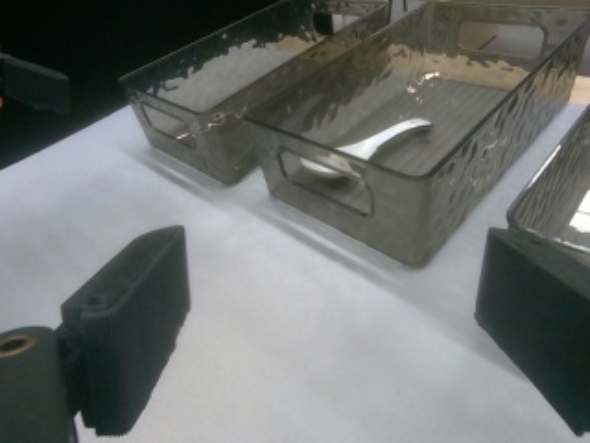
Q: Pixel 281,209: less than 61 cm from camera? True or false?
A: True.
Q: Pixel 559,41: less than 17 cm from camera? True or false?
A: False.
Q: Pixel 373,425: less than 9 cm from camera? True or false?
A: False.
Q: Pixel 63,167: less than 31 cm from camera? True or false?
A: False.
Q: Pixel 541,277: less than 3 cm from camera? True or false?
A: False.
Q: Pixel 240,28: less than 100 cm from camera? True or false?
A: True.
